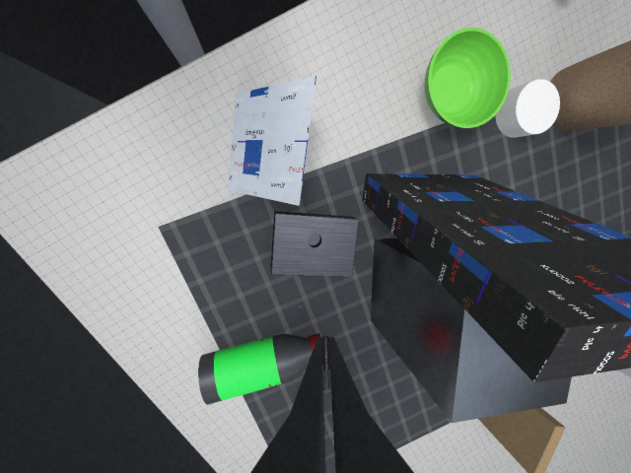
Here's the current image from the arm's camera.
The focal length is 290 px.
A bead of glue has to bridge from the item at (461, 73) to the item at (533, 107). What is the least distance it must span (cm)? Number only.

1.9

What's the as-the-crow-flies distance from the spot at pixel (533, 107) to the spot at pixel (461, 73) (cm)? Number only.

8.4

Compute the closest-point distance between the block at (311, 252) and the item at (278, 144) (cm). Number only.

1.5

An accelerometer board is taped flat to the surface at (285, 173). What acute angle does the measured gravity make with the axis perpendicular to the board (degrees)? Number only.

56

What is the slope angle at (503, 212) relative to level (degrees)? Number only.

74

